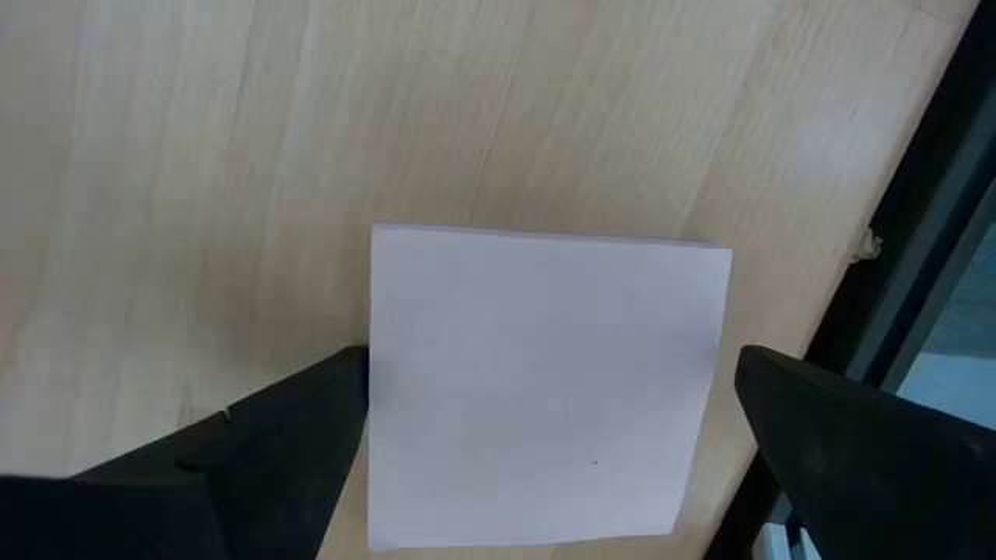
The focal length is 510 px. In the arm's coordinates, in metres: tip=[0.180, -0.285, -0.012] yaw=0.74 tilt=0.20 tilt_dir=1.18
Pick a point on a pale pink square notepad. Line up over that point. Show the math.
Pale pink square notepad: pixel (545, 381)
Spot straight below the gripper: (548, 372)
Offset right in the picture ≈ -0.004 m
Offset up in the picture ≈ 0.003 m
Picture right, in the arm's axes = (cos(yaw), sin(yaw)) = (cos(0.74), sin(0.74)) = (0.738, 0.674)
Picture up, in the arm's axes = (-sin(yaw), cos(yaw)) = (-0.674, 0.738)
Move = offset right * picture right + offset up * picture up = -0.004 * (0.738, 0.674) + 0.003 * (-0.674, 0.738) = (-0.005, 0.000) m
New position = tip + move = (0.180, -0.285) + (-0.005, 0.000) = (0.175, -0.285) m
Length of the move = sqrt((-0.005)^2 + 0.000^2) = 0.005 m
Already lined up (within 0.02 m)? 0.005 < 0.02, so yes
